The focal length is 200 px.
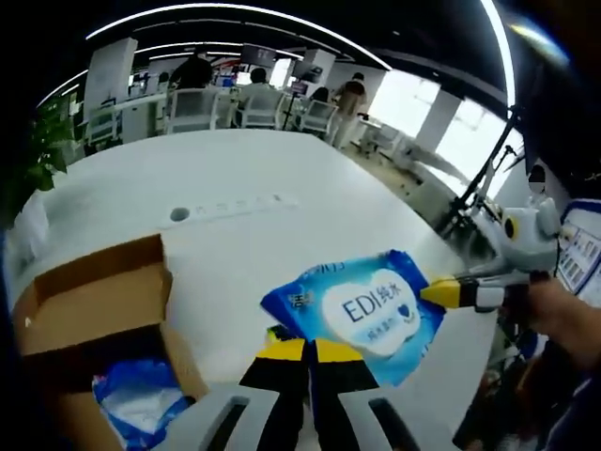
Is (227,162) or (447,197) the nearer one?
(227,162)

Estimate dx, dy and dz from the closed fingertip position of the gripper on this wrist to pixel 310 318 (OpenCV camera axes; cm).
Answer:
(0.3, -0.3, 0.4)

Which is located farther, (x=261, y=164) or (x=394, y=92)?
(x=394, y=92)

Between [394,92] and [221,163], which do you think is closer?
[221,163]

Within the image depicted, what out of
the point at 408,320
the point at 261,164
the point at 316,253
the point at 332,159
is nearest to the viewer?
the point at 408,320

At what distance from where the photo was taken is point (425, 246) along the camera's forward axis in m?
0.50

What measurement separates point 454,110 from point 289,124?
3.52 meters

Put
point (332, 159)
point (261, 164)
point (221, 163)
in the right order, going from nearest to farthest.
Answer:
1. point (221, 163)
2. point (261, 164)
3. point (332, 159)

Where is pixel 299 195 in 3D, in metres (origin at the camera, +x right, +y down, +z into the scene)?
(-0.027, -0.123, 0.467)

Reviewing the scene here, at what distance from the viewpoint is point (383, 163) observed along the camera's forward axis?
12.838 feet

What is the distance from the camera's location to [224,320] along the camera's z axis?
8.68 inches

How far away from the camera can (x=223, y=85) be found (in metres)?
3.30

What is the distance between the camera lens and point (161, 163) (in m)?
0.41

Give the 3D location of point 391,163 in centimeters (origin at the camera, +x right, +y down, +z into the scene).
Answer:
(185.1, -192.5, 399.8)

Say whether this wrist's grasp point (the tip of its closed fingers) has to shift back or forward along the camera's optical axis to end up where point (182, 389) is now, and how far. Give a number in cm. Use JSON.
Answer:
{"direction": "back", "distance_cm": 3.6}

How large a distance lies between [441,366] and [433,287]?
0.686 feet

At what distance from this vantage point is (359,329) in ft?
0.44

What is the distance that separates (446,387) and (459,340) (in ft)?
0.40

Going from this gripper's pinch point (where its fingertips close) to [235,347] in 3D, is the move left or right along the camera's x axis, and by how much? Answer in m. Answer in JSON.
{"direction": "left", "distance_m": 0.086}

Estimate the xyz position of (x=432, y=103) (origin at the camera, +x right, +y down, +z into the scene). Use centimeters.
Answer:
(272.0, -319.2, 292.1)

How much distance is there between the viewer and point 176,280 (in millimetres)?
231

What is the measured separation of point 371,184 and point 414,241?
288 mm

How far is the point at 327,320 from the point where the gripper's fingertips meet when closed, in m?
0.02

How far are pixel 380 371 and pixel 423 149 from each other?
4.77 m

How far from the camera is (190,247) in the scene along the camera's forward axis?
275mm

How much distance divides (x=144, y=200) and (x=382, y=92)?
5.58 m

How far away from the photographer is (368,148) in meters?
3.91
